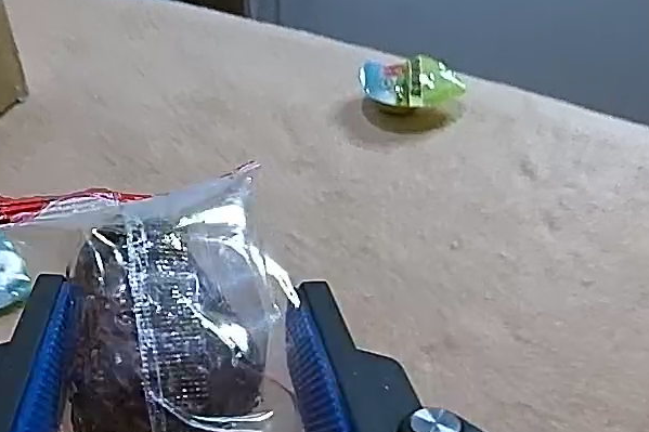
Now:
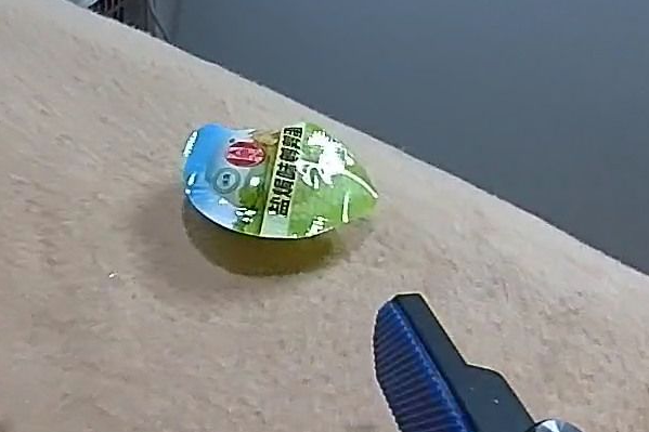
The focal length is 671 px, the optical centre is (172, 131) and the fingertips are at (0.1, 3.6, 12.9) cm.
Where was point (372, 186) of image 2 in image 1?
[463, 84]
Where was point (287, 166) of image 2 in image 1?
[416, 75]
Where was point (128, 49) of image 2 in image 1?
[301, 39]
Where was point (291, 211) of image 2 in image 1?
[422, 95]
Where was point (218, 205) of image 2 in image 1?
[386, 95]
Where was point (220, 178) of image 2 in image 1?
[383, 83]
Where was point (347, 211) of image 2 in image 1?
[450, 97]
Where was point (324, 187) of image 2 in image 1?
[436, 84]
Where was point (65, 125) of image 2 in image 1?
[279, 77]
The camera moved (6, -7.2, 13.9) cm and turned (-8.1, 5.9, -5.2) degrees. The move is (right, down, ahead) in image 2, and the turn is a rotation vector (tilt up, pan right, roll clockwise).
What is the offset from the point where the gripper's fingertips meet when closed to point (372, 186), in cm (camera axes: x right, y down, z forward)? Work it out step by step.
Same point in image 1: (463, 84)
Lens distortion: large, but it has little effect on this depth
Corrected for the turn = (463, 84) rotated by (8.1, -5.9, 5.2) degrees = (395, 14)
Shift in y = 14 − 186 = -172 px
Pixels from centre = 14 − 131 = -117 px
Depth = (focal length × move down − pixels from centre × move ahead) ÷ shift = (671 × (-7.2) − (-117) × 13.9) ÷ (-172) = (-4831.2 − (-1626.3)) ÷ (-172) = -3204.9 ÷ (-172) = 18.6 cm
Right of the camera ≈ 5.7 cm
Down from the camera ≈ 1.6 cm
From the fingertips = (right, down, depth) − fingertips = (5.7, 1.6, 18.6) − (0.1, 3.6, 12.9) = (5.6, -2.0, 5.7) cm
If I closed now, would that point be between the fingertips? no
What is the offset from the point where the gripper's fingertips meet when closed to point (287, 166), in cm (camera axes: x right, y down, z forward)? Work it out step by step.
Same point in image 1: (416, 75)
Lens distortion: small
Corrected for the turn = (416, 75) rotated by (8.1, -5.9, 5.2) degrees = (352, 0)
Shift in y = 0 − 166 = -166 px
Pixels from centre = 0 − 131 = -131 px
Depth = (focal length × move down − pixels from centre × move ahead) ÷ shift = (671 × (-7.2) − (-131) × 13.9) ÷ (-166) = (-4831.2 − (-1820.9)) ÷ (-166) = -3010.3 ÷ (-166) = 18.1 cm
Right of the camera = (x − centre x) × depth ÷ focal length = (287 − 172) × 18.1 ÷ 671 = 3.1 cm
Down from the camera = (y − centre y) × depth ÷ focal length = (166 − 131) × 18.1 ÷ 671 = 0.9 cm
From the fingertips = (right, down, depth) − fingertips = (3.1, 0.9, 18.1) − (0.1, 3.6, 12.9) = (3.0, -2.7, 5.2) cm
If I closed now, would that point be between the fingertips? no
